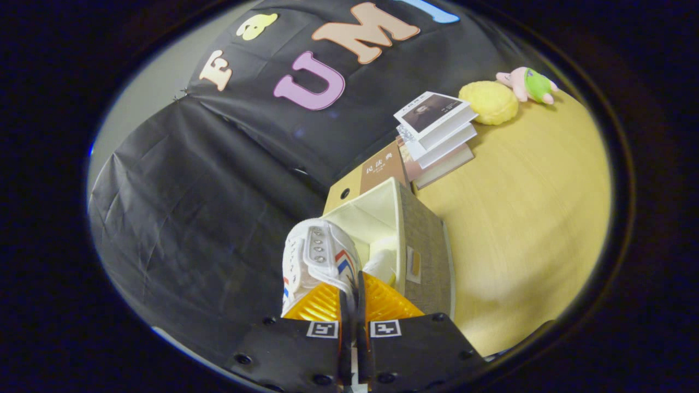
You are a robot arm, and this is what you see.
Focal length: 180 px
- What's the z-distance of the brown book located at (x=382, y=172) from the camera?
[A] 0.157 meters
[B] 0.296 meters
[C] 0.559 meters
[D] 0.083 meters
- C
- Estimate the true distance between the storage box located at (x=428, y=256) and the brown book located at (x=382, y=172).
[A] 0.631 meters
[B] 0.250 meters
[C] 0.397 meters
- C
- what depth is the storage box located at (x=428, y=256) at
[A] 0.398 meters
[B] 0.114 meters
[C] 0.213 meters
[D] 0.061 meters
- C
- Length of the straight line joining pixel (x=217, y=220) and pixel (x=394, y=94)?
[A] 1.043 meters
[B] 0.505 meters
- A
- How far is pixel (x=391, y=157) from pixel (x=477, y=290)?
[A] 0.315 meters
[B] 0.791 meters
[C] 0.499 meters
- C
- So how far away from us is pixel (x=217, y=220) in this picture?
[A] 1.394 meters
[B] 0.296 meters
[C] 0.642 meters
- C
